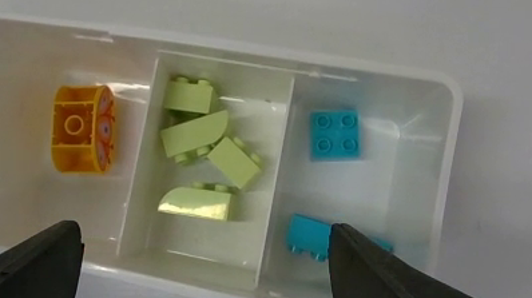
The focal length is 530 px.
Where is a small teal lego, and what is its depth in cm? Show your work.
Location: (334, 130)
Edge pixels: (334, 111), (336, 160)
Apparent span = √((336 − 334)² + (160 − 111)²) = 49 px
Actual span ≈ 3.2 cm
Distance = focal length × actual span / apparent span = 530 × 3.2 / 49 = 34.6 cm
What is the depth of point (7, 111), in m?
0.351
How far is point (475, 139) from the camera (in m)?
0.355
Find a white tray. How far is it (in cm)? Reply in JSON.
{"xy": [2, 191], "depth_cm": 35.7}
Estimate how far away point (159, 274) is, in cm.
30.1
